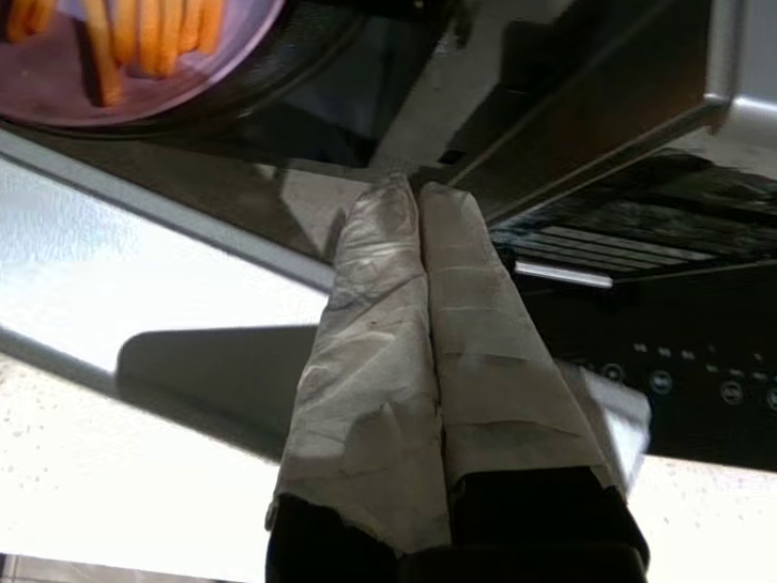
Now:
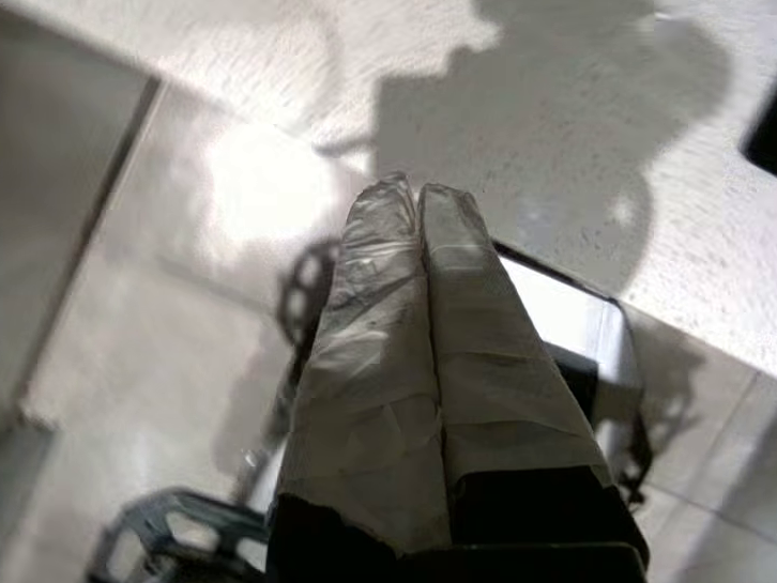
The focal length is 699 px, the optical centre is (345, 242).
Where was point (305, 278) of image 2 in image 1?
hidden
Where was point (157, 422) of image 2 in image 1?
out of view
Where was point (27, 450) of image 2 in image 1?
out of view
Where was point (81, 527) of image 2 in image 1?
out of view
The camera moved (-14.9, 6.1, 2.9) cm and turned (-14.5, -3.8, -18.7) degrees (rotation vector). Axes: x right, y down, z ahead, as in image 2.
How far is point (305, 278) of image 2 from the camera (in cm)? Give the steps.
Same point in image 1: hidden, so can't triangulate
Estimated depth ~ 125.2 cm
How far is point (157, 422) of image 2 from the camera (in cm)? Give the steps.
Same point in image 1: out of view, so can't triangulate
Estimated depth ~ 131.4 cm
